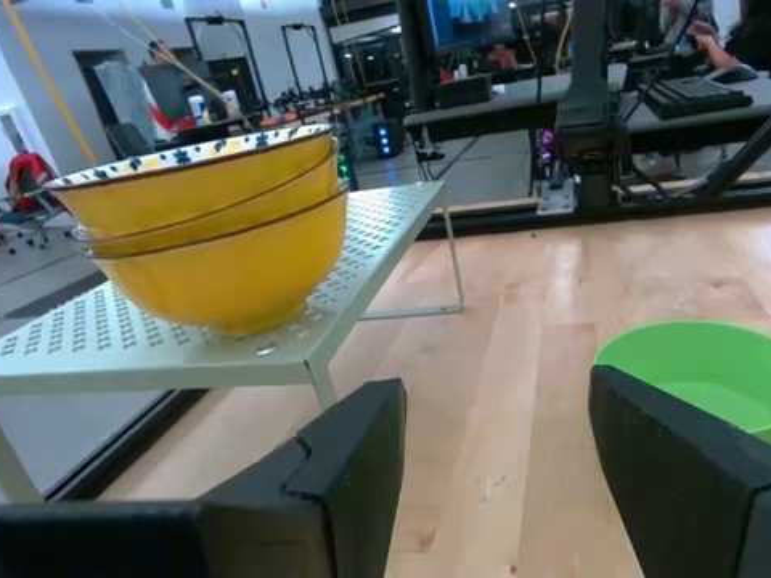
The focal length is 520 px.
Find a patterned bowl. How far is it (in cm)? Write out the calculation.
Pixel: (135, 195)
Edge pixels: (70, 211), (331, 146)
Span in pixels = sqrt((331 - 70)^2 + (211 - 146)^2) = 269 px
Real span: about 10.1 cm
Depth = focal length * real span / span in pixels = 520 * 10.1 / 269 = 19.5 cm
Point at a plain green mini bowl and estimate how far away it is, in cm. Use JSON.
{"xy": [723, 366], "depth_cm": 34.5}
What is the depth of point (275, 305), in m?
0.23
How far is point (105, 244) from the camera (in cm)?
19.5
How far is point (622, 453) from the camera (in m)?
0.09
